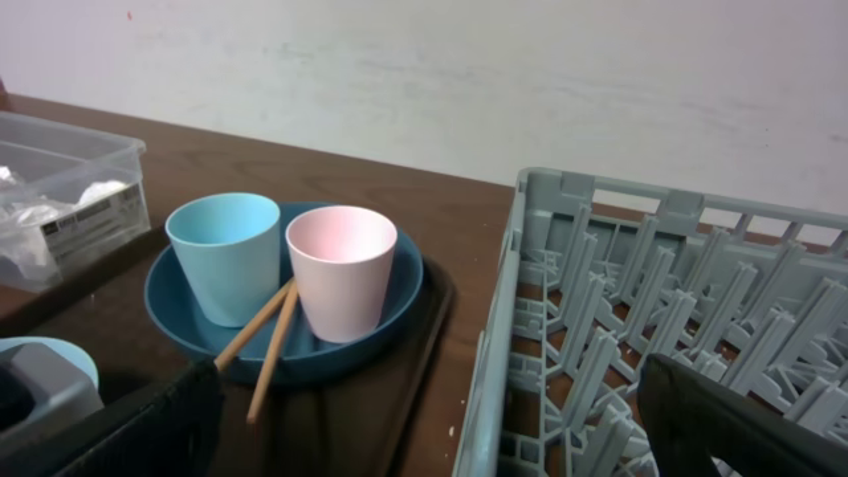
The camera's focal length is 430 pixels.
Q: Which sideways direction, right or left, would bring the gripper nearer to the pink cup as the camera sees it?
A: Left
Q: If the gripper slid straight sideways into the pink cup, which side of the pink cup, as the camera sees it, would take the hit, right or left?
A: Right
